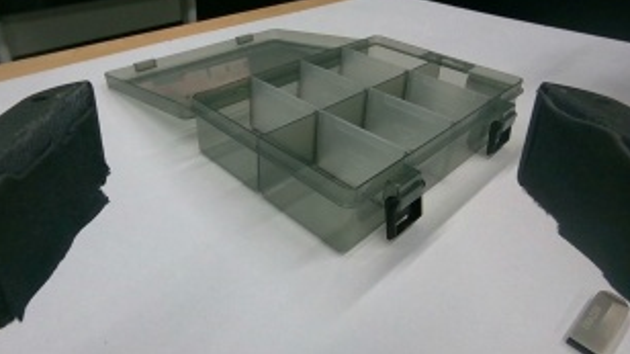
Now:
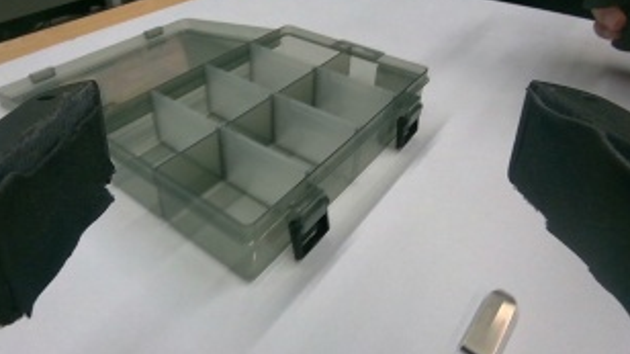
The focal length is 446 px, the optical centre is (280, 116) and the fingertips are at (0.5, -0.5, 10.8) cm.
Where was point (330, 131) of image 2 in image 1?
[424, 124]
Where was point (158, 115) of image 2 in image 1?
[254, 100]
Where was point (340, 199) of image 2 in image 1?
[431, 192]
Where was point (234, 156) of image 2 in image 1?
[329, 137]
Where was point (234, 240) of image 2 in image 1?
[336, 205]
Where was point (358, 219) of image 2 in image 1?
[451, 212]
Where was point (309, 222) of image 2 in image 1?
[406, 199]
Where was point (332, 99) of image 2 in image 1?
[423, 100]
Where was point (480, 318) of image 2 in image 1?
[587, 314]
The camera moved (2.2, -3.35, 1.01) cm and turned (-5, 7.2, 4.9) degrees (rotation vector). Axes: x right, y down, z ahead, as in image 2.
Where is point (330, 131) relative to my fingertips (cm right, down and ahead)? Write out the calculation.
Same point in image 1: (424, 124)
Lens distortion: small
Corrected for the turn = (424, 124) rotated by (5, -7.2, -4.9) degrees = (363, 76)
Disparity in y = 76 − 131 = -55 px
Pixels from centre = 76 − 116 = -40 px
Depth = (focal length × move down − pixels from centre × move ahead) / disparity = (446 × (-3.35) − (-40) × 1.01) / (-55) = (-1494.1 − (-40.4)) / (-55) = -1453.7 / (-55) = 26.4 cm
Right of the camera = (x − centre x) × depth / focal length = (330 − 280) × 26.4 / 446 = 3.0 cm
Down from the camera = (y − centre y) × depth / focal length = (131 − 116) × 26.4 / 446 = 0.9 cm
From the fingertips = (right, down, depth) − fingertips = (3.0, 0.9, 26.4) − (0.5, -0.5, 10.8) = (2.5, 1.4, 15.6) cm
Between the fingers? no
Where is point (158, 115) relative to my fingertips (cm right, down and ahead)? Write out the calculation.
Same point in image 1: (254, 100)
Lens distortion: small
Corrected for the turn = (254, 100) rotated by (5, -7.2, -4.9) degrees = (194, 65)
Disparity in y = 65 − 115 = -50 px
Pixels from centre = 65 − 116 = -51 px
Depth = (focal length × move down − pixels from centre × move ahead) / disparity = (446 × (-3.35) − (-51) × 1.01) / (-50) = (-1494.1 − (-51.51)) / (-50) = -1442.59 / (-50) = 28.9 cm
Right of the camera = (x − centre x) × depth / focal length = (158 − 280) × 28.9 / 446 = -7.9 cm
Down from the camera = (y − centre y) × depth / focal length = (115 − 116) × 28.9 / 446 = -0.1 cm
From the fingertips = (right, down, depth) − fingertips = (-7.9, -0.1, 28.9) − (0.5, -0.5, 10.8) = (-8.4, 0.4, 18.1) cm
Between the fingers? no
